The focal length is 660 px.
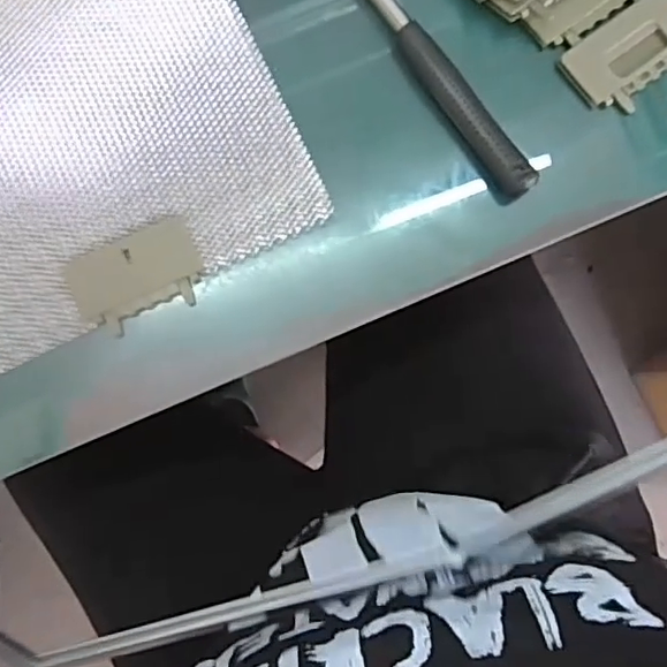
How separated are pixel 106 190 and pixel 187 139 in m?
0.065

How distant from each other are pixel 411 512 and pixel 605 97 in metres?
0.299

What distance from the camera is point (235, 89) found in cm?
43.6

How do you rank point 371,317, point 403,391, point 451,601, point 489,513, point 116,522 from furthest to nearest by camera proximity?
point 116,522, point 403,391, point 371,317, point 489,513, point 451,601

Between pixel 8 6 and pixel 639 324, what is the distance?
1043 millimetres

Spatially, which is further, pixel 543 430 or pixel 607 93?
pixel 543 430

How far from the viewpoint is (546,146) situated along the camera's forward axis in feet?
2.344

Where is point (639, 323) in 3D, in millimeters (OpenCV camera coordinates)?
(503, -19, 1149)

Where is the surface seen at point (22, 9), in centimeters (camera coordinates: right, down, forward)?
(-22.0, -22.9, 43.9)

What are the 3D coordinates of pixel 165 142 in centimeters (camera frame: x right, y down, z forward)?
(-11.6, -13.1, 43.8)

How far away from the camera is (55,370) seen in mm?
640

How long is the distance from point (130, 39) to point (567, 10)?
0.292 meters

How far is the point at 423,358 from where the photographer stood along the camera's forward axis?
0.590 metres

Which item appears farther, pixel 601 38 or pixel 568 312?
pixel 568 312

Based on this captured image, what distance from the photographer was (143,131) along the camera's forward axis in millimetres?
439

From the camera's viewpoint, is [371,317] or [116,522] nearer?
[371,317]

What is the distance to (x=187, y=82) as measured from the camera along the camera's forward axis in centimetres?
43.9

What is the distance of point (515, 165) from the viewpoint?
430 mm

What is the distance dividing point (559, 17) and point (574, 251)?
82.0 cm

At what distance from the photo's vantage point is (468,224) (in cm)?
45.6

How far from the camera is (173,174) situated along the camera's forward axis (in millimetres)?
435

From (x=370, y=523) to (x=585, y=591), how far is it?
174mm

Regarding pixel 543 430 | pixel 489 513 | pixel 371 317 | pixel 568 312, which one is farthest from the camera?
pixel 568 312
